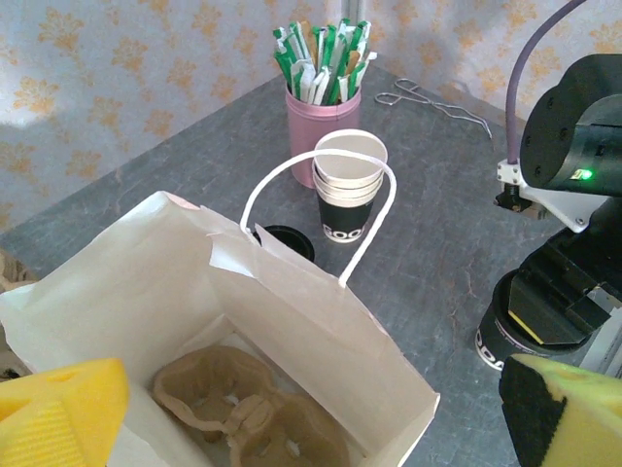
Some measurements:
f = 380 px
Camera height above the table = 18.0 inches
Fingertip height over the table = 14.2 inches
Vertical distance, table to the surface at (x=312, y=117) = 5.5 inches
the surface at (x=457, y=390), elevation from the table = 0.0 inches
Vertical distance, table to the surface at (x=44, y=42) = 8.4 inches
